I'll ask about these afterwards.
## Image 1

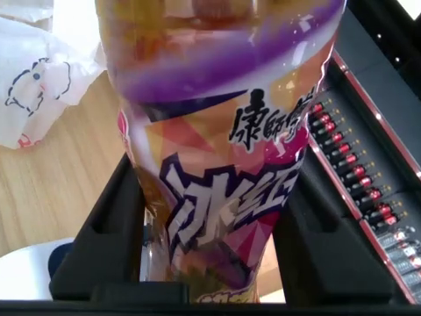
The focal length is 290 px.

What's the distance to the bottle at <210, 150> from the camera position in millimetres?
68 mm.
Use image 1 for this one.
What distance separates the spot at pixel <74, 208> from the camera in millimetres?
224 mm.
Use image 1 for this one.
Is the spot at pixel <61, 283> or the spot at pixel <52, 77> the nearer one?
The spot at pixel <61, 283>.
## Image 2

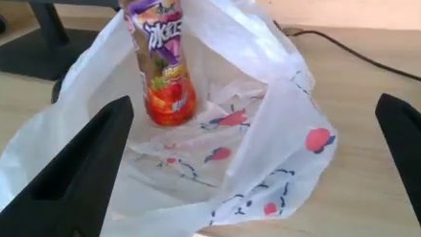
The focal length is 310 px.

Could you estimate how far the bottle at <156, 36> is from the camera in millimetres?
323 mm.
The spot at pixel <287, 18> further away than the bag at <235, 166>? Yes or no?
Yes.
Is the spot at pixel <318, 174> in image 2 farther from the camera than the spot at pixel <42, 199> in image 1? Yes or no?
Yes.
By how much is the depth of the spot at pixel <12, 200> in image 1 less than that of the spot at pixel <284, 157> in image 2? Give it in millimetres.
93 mm.
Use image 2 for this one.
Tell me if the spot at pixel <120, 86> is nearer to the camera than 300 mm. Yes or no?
No.
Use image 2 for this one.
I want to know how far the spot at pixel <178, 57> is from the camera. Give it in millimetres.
346 mm.
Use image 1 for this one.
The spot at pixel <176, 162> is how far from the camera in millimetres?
70 mm.
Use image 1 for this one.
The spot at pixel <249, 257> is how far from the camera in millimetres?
97 mm.
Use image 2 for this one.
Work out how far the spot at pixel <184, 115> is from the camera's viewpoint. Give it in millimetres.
383 mm.
